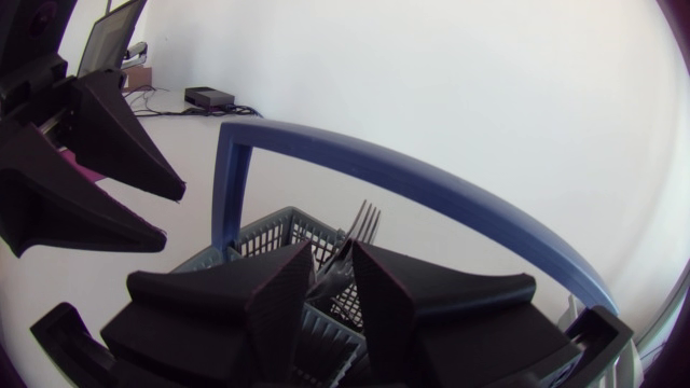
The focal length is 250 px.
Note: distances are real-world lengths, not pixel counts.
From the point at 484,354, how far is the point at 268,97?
89.9cm

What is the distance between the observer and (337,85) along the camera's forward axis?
673 mm

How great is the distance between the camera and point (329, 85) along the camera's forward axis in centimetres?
68.6

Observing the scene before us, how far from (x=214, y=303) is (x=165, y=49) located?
74.72 inches

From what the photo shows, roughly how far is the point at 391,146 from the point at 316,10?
487 mm

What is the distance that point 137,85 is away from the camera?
4.383 feet

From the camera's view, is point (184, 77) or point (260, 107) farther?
point (184, 77)

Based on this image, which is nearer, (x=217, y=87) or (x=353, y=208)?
(x=353, y=208)

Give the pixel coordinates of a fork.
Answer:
[364,221]

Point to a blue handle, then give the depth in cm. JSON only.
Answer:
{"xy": [411, 172], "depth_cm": 7.1}

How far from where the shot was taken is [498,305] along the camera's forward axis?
0.125 feet

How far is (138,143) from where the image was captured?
0.291 feet

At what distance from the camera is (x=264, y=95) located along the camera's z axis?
0.830 metres

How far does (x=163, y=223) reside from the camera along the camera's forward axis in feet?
0.956

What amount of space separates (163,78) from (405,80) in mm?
1633

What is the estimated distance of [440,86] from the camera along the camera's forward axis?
532 mm

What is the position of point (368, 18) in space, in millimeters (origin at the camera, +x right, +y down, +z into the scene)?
(91, -449, 564)

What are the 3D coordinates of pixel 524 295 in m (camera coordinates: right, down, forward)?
(0.042, 0.025, 0.037)

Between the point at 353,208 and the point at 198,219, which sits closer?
the point at 198,219
